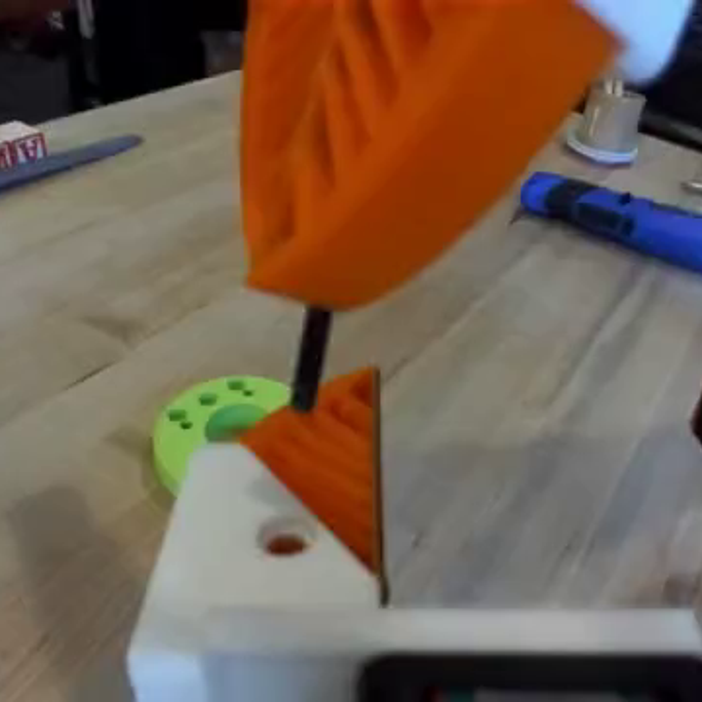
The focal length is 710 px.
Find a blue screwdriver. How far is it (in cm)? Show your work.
Pixel: (699, 242)
Edge pixels: (646, 252), (660, 204)
Span in pixels = √((660 − 646)² + (252 − 204)²) = 50 px
True span ≈ 4.2 cm
Depth = focal length × true span / span in pixels = 710 × 4.2 / 50 = 59.6 cm
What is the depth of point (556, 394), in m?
0.457
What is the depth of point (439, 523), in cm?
36.2
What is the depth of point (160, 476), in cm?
35.3
